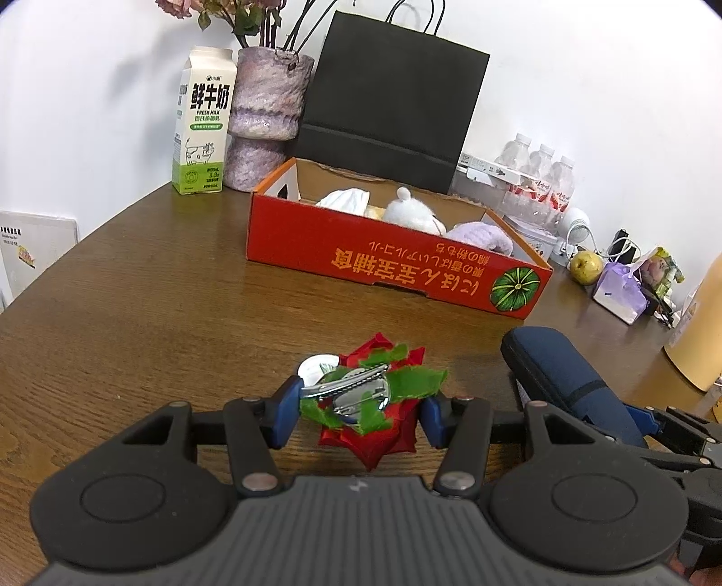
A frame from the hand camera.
How much is the distance from the surface at (x=579, y=340) to the surface at (x=221, y=139)? [centimeters]
Answer:
58.1 cm
The surface at (x=88, y=327) is how far from the surface at (x=530, y=269)? [centimeters]
Answer:
41.3 cm
Find the distance between the surface at (x=266, y=452) and the camera. [centimeters]
Answer:
7.0 cm
